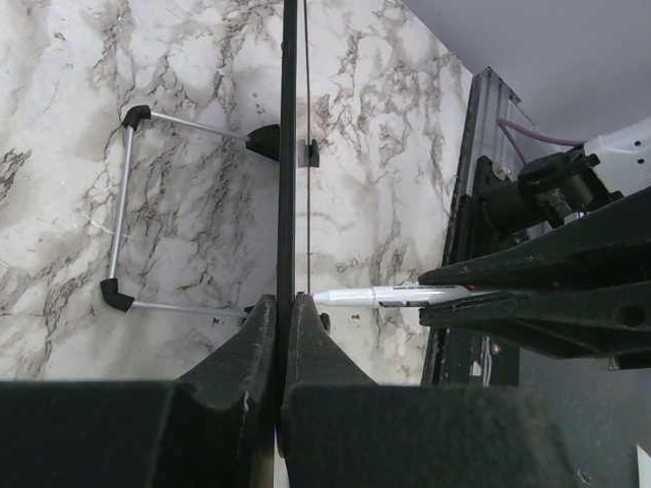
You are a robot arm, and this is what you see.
**Question:** Identify the one closer to the camera: the spot at pixel (340, 419) or the spot at pixel (518, 297). Reply in plain English.
**Answer:** For the spot at pixel (340, 419) versus the spot at pixel (518, 297), closer to the camera is the spot at pixel (340, 419).

**Question:** How far are the spot at pixel (278, 127) and the spot at pixel (396, 247) from each other? Give it in mm. Reply in plain English.
**Answer:** The estimated distance from the spot at pixel (396, 247) to the spot at pixel (278, 127) is 174 millimeters.

**Question:** How much further from the camera does the spot at pixel (278, 127) appear to be than the spot at pixel (27, 145)? Give it in mm. Reply in plain English.
**Answer:** Relative to the spot at pixel (27, 145), the spot at pixel (278, 127) is further back by 125 millimeters.

**Question:** Tell me how far it is between the spot at pixel (27, 145) and the spot at pixel (340, 419). Give it in mm. Reply in plain English.
**Answer:** The distance separating the spot at pixel (27, 145) and the spot at pixel (340, 419) is roughly 329 millimeters.

**Question:** Which of the spot at pixel (93, 321) and the spot at pixel (396, 247) is the camera farther from? Reply in plain English.
**Answer:** Comparing the spot at pixel (93, 321) with the spot at pixel (396, 247), the object at greater depth is the spot at pixel (396, 247).

**Question:** So how far away from us is the spot at pixel (96, 204) in this picture? Give it in mm. Reply in plain English.
**Answer:** The distance between the lens and the spot at pixel (96, 204) is 297 millimeters.

